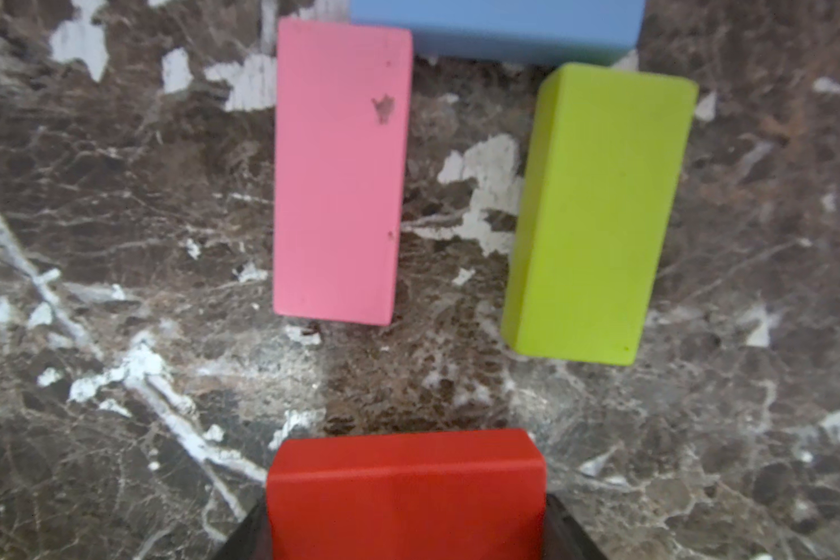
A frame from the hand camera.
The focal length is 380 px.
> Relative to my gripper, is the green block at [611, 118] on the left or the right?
Right
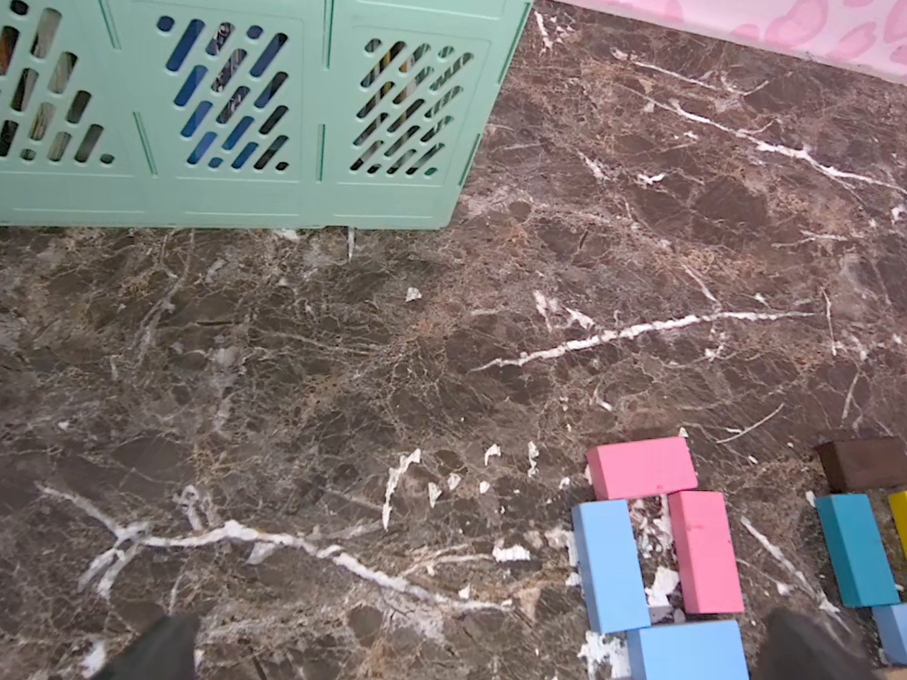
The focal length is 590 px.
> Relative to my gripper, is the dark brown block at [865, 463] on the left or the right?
Right
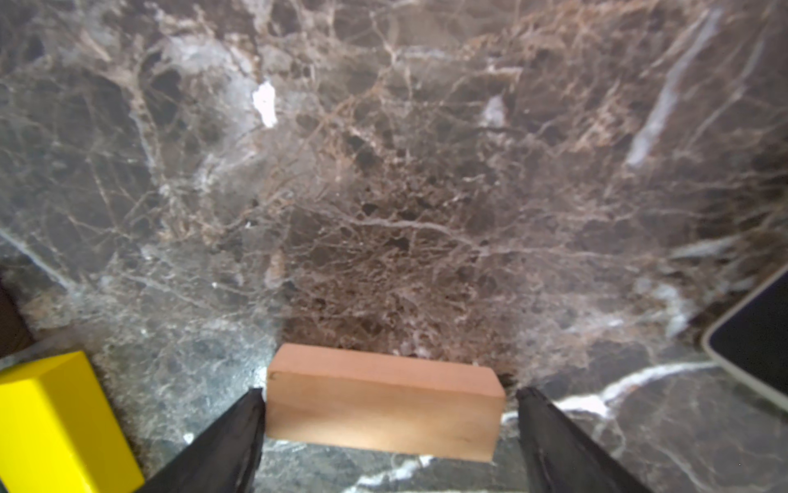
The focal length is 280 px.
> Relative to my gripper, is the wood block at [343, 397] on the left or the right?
Left
